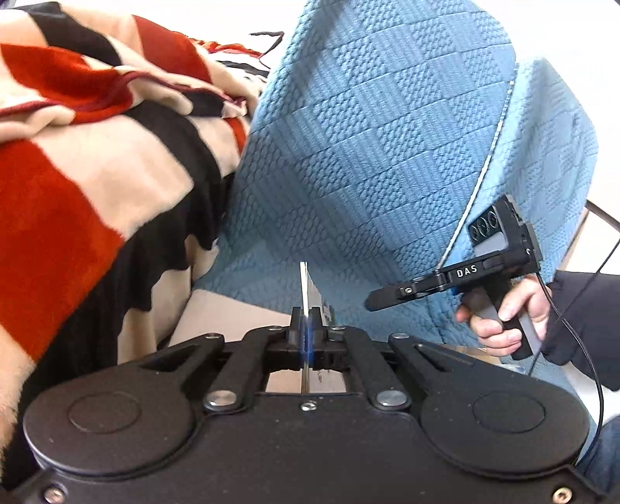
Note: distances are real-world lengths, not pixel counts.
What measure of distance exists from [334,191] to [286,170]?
0.245 ft

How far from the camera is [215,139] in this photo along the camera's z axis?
13.92 inches

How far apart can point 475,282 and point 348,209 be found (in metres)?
0.216

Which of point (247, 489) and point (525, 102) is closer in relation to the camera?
point (247, 489)

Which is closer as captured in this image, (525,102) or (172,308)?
(172,308)

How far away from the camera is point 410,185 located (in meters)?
0.412

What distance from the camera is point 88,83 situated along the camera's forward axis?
178 millimetres

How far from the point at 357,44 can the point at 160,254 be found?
1.166 feet

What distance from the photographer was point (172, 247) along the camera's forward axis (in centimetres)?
23.2

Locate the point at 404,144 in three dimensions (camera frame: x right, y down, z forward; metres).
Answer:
(0.135, -0.147, 0.388)

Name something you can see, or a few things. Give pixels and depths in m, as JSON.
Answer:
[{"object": "blue quilted sofa cover", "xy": [368, 163], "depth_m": 0.397}]

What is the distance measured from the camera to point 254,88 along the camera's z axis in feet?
1.613

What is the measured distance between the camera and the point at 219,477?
38mm

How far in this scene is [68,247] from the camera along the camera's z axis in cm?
10.9

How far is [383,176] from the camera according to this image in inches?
15.97

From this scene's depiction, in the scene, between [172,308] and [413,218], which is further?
[413,218]

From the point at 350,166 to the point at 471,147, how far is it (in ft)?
0.654

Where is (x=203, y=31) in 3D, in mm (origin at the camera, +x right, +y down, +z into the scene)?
(-458, -928, 952)
